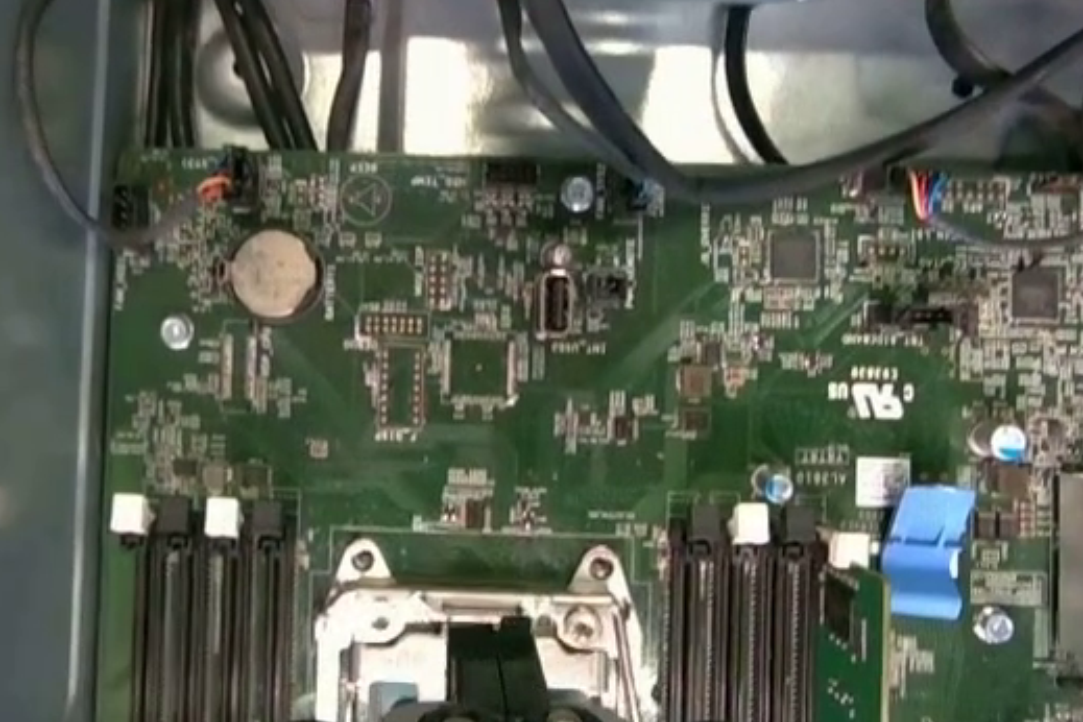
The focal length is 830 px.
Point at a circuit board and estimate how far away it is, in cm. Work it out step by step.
Location: (483, 368)
Endpoints: (108, 476), (1057, 486)
Apparent span = sqrt((1057 - 108)^2 + (486 - 476)^2) = 949 px
Real span ≈ 22.5 cm
Depth = focal length * real span / apparent span = 830 * 22.5 / 949 = 19.7 cm
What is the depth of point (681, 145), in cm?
21.1
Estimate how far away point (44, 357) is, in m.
0.17
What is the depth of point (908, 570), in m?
0.19
